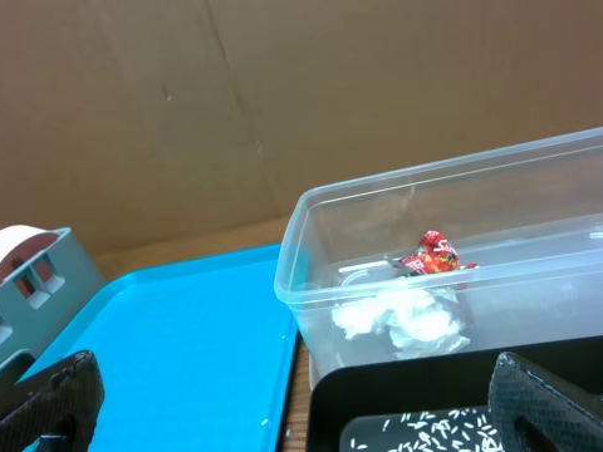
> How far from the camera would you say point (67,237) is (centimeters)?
Approx. 54.4 cm.
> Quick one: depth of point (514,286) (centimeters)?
Approx. 24.3 cm.
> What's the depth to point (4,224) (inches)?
Approx. 28.9 in.
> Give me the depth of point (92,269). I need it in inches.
Approx. 22.7 in.
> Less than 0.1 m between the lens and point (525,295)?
Nope.
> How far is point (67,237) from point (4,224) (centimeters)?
Approx. 29.9 cm.
